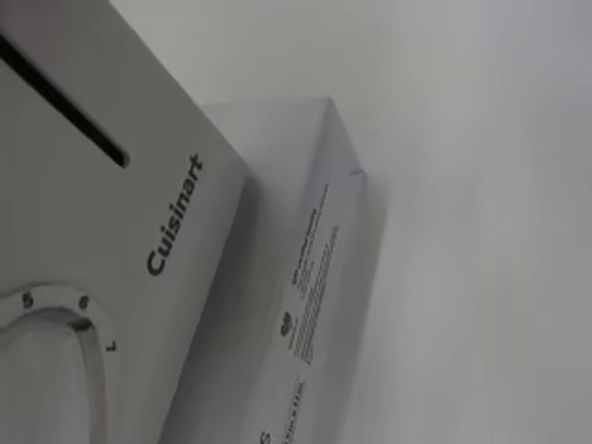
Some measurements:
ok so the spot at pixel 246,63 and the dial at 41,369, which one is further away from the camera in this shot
spot at pixel 246,63
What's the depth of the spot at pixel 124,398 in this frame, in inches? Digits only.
6.5
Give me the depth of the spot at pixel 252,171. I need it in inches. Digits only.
8.9
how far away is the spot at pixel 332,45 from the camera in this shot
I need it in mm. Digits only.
334
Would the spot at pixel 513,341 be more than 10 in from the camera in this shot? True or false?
false
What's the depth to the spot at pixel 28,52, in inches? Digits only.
5.3
